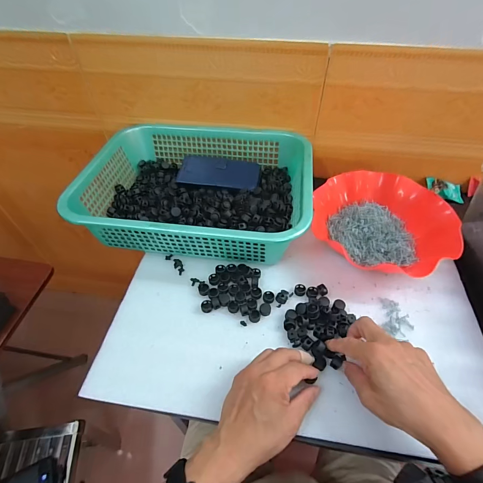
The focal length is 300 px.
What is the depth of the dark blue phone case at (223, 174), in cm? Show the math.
Edges: (180, 168), (259, 176)
Actual size ≈ 15.6 cm
Apparent size = √((259 − 180)² + (176 − 168)²) = 79 px
Depth = focal length × actual size ÷ apparent size = 300 × 15.6 ÷ 79 = 59.2 cm
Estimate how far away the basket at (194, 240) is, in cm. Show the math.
Edges: (62, 192), (313, 218)
Actual size ≈ 45.4 cm
Apparent size = √((313 − 62)² + (218 − 192)²) = 252 px
Depth = focal length × actual size ÷ apparent size = 300 × 45.4 ÷ 252 = 54.0 cm
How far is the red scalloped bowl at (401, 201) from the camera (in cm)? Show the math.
Edges: (313, 210), (462, 236)
Actual size ≈ 25.8 cm
Apparent size = √((462 − 313)² + (236 − 210)²) = 151 px
Depth = focal length × actual size ÷ apparent size = 300 × 25.8 ÷ 151 = 51.3 cm
